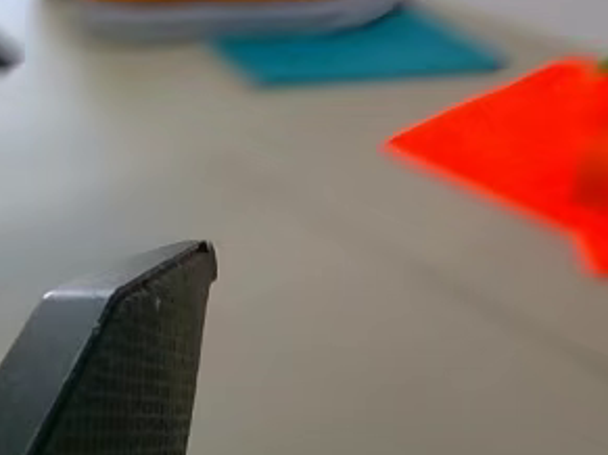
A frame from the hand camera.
<question>Guess how far the spot at pixel (147, 443) is from the lens.
a. 79 mm
b. 54 mm
c. 37 mm
d. 116 mm</question>
<answer>a</answer>
<question>hey which is further back, the spot at pixel (178, 341) or the spot at pixel (86, 428)
a. the spot at pixel (86, 428)
b. the spot at pixel (178, 341)</question>
<answer>b</answer>
<question>At what distance from the camera does the spot at pixel (49, 332) appear?
a. 37 mm
b. 73 mm</question>
<answer>b</answer>
<question>Say how much deeper the spot at pixel (393, 172) sits than the spot at pixel (400, 266).
a. 220 mm
b. 64 mm
c. 96 mm
d. 146 mm</question>
<answer>c</answer>
<question>Depth estimate for the spot at pixel (172, 378), please.
a. 131 mm
b. 87 mm
c. 58 mm</question>
<answer>b</answer>
